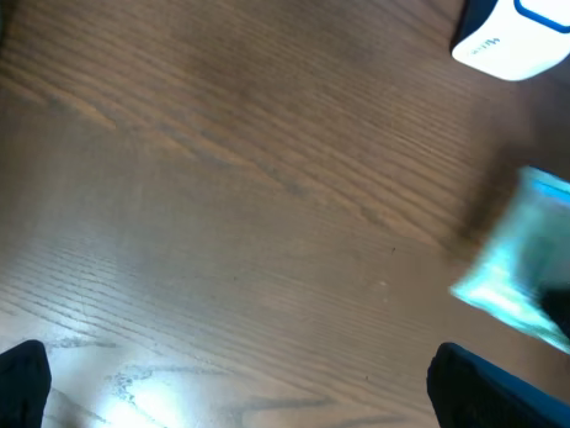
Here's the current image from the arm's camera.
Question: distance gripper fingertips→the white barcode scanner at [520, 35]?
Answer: 16.2 in

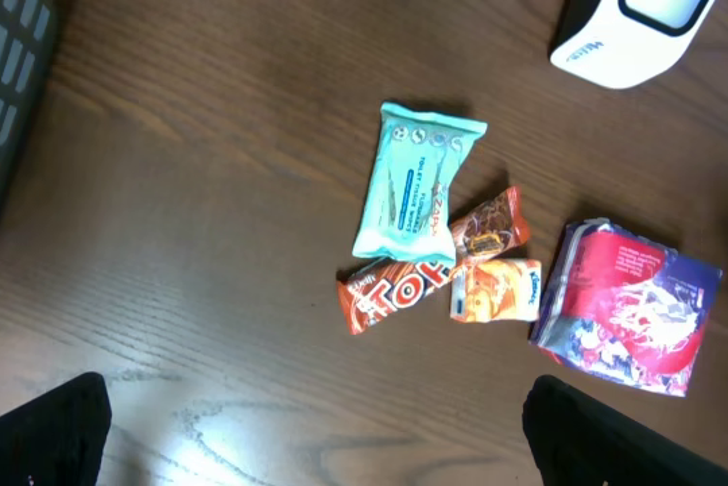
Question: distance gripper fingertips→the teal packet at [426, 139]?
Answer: 11.4 in

